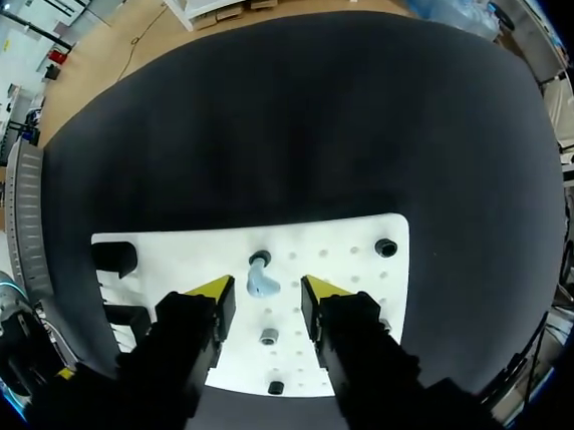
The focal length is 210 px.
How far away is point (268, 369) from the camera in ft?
0.455

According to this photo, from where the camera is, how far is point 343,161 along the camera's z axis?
134 mm

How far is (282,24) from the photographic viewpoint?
0.134 metres

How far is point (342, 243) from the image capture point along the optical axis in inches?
5.07

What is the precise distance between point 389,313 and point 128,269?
20.0cm

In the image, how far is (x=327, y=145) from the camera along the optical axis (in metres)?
0.135

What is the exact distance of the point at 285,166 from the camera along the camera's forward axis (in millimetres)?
139

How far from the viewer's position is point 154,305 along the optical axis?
5.87 inches

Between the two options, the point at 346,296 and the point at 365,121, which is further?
the point at 365,121

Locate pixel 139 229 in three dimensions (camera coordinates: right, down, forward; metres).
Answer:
(-0.130, 0.015, 0.156)

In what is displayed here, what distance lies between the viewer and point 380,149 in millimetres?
131

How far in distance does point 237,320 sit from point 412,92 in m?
0.220

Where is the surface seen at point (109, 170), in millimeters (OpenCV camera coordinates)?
(-183, -43, 160)

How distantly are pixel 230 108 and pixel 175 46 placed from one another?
1.498m

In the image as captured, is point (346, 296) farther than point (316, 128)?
No

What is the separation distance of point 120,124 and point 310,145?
0.197m

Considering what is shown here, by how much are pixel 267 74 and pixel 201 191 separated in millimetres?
105

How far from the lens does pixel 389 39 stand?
12.4 centimetres

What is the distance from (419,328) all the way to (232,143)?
0.682 feet

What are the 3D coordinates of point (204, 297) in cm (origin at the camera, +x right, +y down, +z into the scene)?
(-3.4, 3.5, 8.0)

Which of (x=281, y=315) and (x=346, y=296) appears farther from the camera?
(x=281, y=315)
